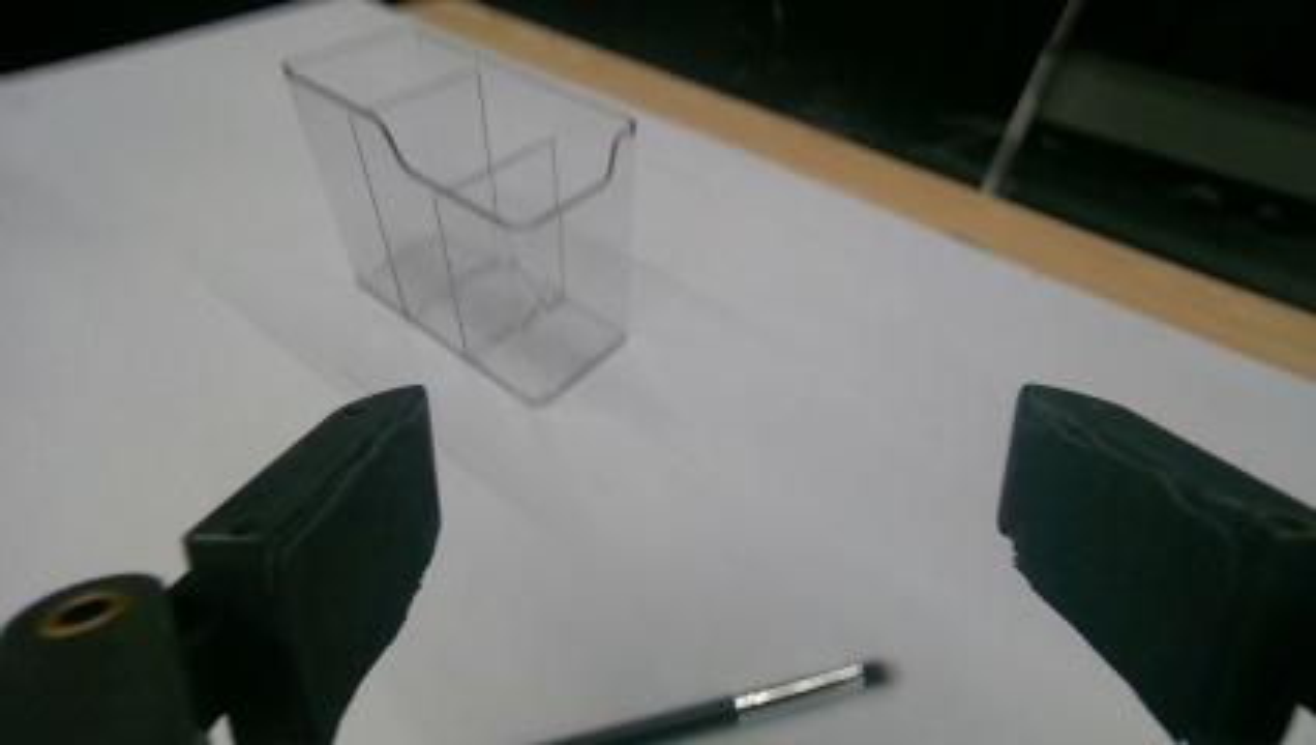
The box has a width of 5.5 inches.
The image puts the box at a depth of 8.8 inches.
Straight-line distance, the box located at (467, 200) to the brush located at (730, 709): 7.1 inches.
